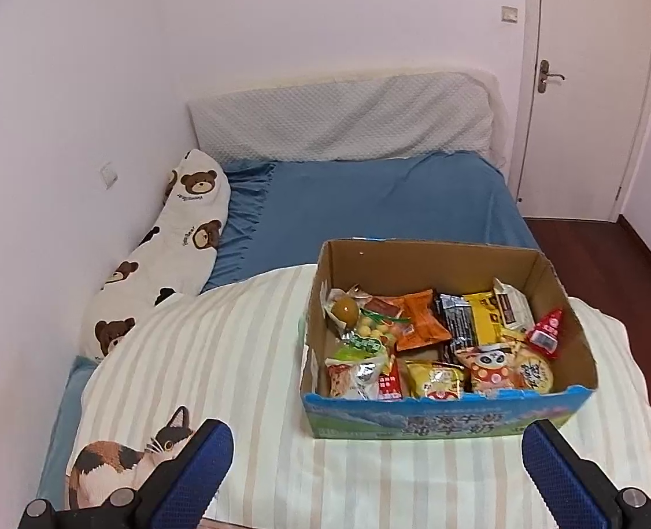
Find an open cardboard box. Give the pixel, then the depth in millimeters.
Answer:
(570, 406), 318 millimeters

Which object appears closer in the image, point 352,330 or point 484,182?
point 352,330

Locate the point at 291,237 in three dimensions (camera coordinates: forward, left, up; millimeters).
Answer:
(1333, 127, 100)

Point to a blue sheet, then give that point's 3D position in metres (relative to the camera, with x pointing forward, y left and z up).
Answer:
(373,198), at (1.466, -0.195, 0.279)

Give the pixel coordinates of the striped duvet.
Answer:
[235,365]

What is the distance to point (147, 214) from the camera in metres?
1.425

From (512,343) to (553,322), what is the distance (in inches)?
2.83

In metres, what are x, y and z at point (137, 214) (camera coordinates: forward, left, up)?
(1.364, 0.800, 0.233)

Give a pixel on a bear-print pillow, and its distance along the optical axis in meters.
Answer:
[171, 250], 1.286 meters

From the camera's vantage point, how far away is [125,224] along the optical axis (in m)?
1.278

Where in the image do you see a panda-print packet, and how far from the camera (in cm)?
(489,368), 37.7 cm

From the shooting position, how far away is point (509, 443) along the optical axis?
1.218 feet

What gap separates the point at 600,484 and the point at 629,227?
2550 mm

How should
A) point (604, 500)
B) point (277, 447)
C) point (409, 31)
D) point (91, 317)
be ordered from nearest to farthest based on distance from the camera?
1. point (604, 500)
2. point (277, 447)
3. point (91, 317)
4. point (409, 31)

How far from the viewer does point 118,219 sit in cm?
123.3

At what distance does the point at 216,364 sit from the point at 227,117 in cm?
161.0

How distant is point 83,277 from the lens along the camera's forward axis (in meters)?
1.027

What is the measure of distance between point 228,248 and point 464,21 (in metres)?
1.499

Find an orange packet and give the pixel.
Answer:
(420, 322)

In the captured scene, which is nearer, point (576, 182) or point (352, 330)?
point (352, 330)

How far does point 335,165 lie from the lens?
1.735 m

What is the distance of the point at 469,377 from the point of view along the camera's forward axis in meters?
0.411

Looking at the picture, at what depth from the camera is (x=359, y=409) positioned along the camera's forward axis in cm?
33.8
